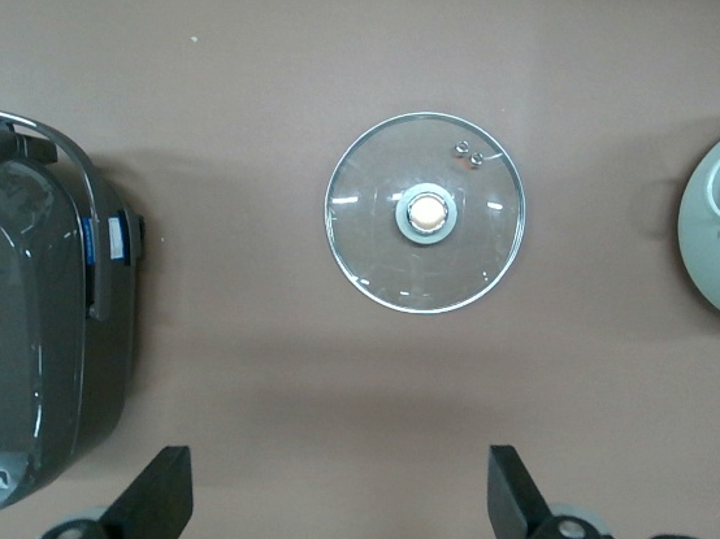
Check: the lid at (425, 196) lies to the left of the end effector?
No.
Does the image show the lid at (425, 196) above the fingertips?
Yes.
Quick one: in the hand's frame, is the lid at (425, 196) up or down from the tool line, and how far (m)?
Shift 0.106 m up.
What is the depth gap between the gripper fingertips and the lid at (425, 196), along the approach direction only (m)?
0.428 m along the approach axis.
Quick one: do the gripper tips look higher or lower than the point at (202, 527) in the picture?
The gripper tips are higher in the picture.
